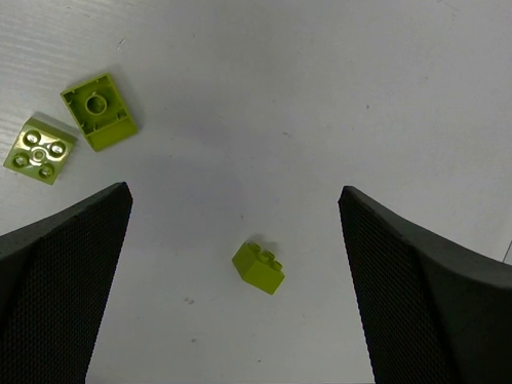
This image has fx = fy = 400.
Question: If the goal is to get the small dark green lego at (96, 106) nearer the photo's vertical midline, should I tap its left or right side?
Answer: left

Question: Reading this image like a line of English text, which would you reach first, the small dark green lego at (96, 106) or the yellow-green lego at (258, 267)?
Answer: the small dark green lego

